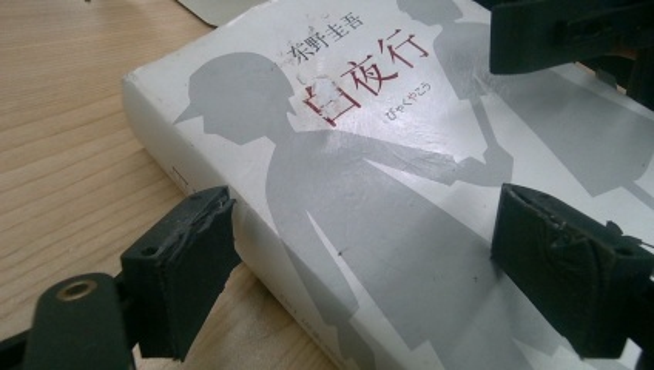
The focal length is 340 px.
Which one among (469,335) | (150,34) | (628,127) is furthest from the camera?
(150,34)

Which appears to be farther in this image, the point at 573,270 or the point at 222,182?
the point at 222,182

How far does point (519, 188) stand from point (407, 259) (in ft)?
0.11

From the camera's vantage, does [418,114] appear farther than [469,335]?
Yes

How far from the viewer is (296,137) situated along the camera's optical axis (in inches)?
4.11

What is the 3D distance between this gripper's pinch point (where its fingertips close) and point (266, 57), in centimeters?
6.4

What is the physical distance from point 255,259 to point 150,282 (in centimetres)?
4.3

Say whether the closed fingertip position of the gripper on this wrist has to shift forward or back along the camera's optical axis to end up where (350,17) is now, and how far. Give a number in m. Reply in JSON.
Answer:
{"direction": "forward", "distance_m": 0.029}

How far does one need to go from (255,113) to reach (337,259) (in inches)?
2.09

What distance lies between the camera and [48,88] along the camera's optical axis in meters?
0.16

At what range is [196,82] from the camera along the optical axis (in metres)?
0.11

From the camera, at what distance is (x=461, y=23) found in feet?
0.51

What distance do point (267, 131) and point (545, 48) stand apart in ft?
0.33

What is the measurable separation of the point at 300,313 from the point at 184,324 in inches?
1.93

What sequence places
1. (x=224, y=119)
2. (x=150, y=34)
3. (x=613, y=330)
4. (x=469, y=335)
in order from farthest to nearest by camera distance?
(x=150, y=34), (x=224, y=119), (x=469, y=335), (x=613, y=330)

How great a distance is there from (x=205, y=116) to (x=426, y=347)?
3.64 inches

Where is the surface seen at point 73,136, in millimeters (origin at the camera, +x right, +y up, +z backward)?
(-111, 21, -146)

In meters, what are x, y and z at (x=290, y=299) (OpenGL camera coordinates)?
(-0.012, -0.037, -0.109)

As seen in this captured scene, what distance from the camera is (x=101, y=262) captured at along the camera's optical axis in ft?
0.39

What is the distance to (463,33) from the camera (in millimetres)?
150

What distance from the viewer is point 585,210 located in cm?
10.5

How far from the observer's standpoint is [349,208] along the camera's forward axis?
3.75 inches

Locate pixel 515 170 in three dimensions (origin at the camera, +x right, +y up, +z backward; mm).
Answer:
(62, 5, -109)

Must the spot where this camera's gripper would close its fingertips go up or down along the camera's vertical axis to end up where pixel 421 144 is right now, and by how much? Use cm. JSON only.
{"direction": "up", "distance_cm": 2.1}

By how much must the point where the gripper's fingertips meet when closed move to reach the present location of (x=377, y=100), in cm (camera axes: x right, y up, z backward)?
(0.8, 3.7, -0.5)

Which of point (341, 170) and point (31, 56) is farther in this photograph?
point (31, 56)

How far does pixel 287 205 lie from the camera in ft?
0.31
